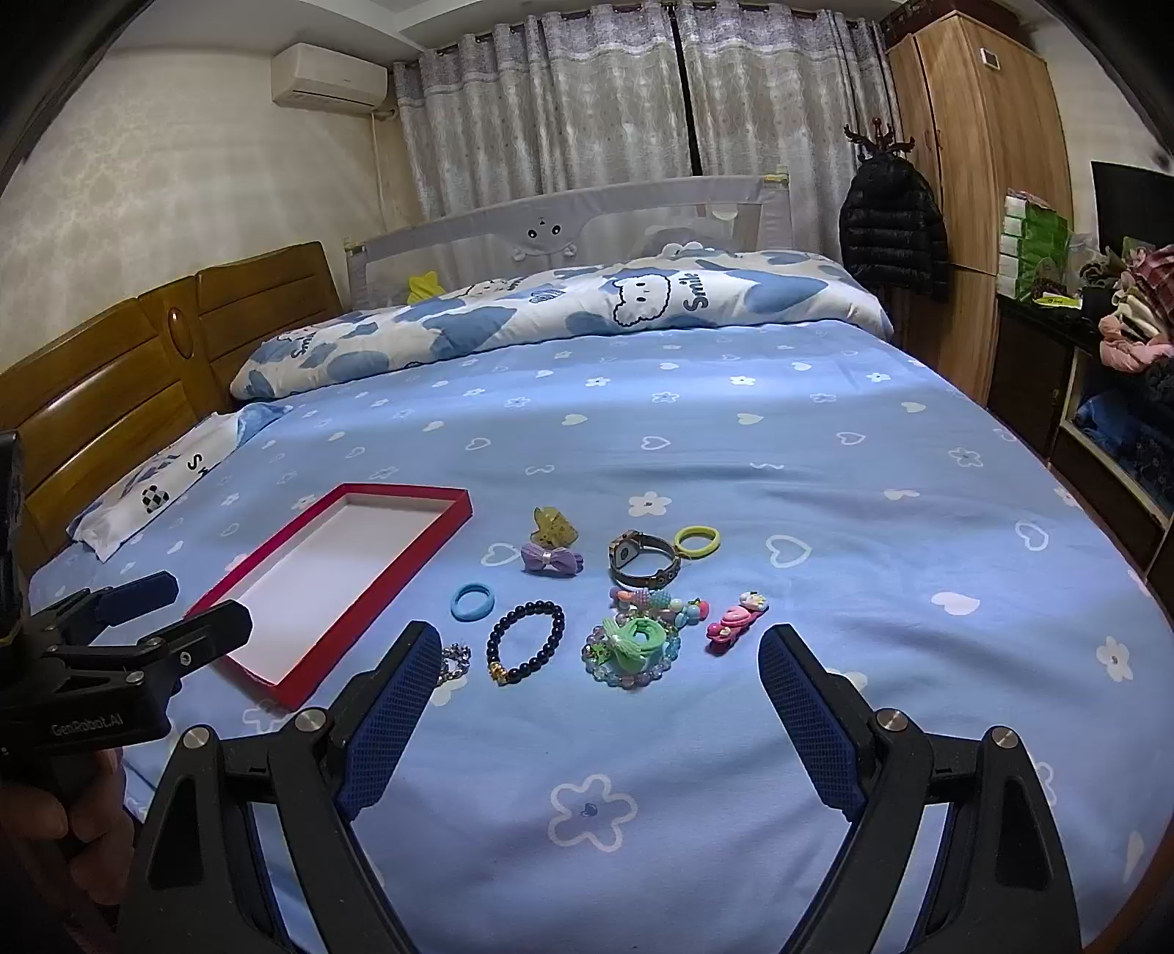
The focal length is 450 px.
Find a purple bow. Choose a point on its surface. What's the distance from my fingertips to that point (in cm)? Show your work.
Where the fingertips would meet: pixel (598, 627), depth ~ 12.9 cm
Purple bow: pixel (536, 558), depth ~ 36.1 cm
Ahead = object depth - fingertip depth = 36.1 - 12.9 = 23.2 cm
Right of the fingertips ~ -4.9 cm
Down from the fingertips ~ 0.8 cm
Distance = sqrt(ahead**2 + right**2 + down**2) = sqrt(23.2**2 + (-4.9)**2 + 0.8**2) = 23.7 cm
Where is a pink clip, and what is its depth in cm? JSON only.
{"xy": [739, 617], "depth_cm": 27.7}
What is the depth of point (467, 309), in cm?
119.0
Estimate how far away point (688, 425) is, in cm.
58.6
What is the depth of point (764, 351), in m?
0.839
